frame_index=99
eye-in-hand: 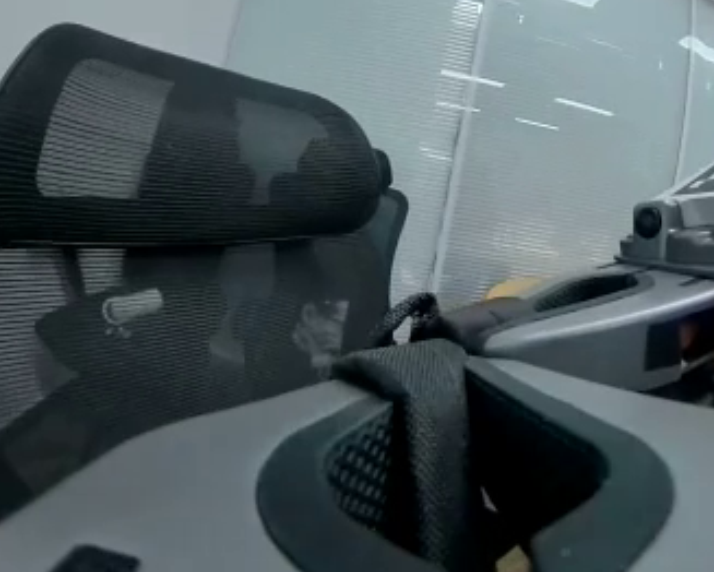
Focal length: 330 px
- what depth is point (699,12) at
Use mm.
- Roughly 664 mm
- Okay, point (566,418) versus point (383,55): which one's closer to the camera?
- Point (566,418)
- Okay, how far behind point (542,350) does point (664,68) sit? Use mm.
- Roughly 749 mm
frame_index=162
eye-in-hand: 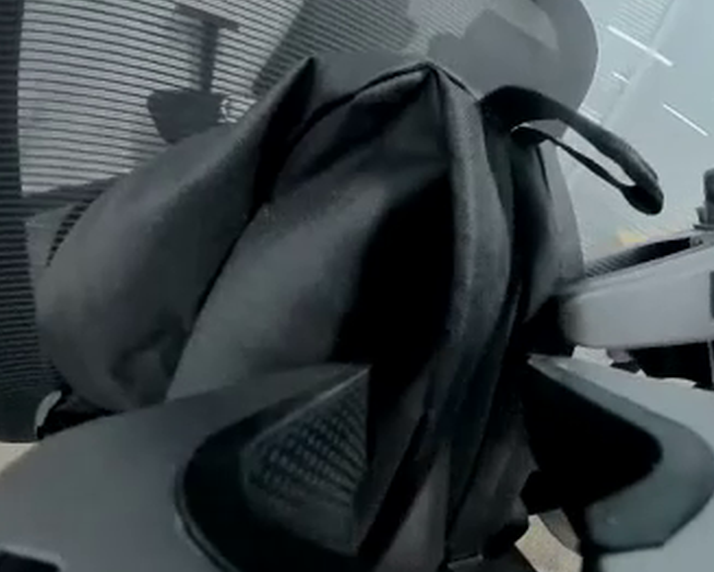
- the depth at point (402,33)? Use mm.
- Roughly 196 mm
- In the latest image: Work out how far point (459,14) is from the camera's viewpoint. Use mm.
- Roughly 194 mm
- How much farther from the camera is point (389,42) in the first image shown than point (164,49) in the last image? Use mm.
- 937 mm
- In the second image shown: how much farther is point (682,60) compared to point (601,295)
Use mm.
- Roughly 396 mm
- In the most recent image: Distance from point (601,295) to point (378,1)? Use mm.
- Roughly 236 mm
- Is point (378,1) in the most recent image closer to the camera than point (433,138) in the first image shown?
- Yes
